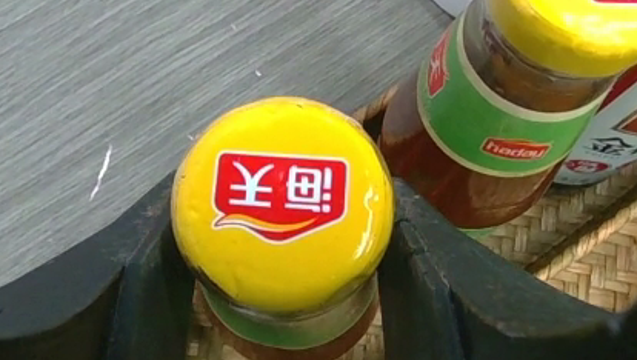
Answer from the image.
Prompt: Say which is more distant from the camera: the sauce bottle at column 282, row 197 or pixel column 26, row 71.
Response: pixel column 26, row 71

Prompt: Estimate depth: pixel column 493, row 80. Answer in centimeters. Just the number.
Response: 13.2

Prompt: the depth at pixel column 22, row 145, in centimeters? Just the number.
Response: 29.5

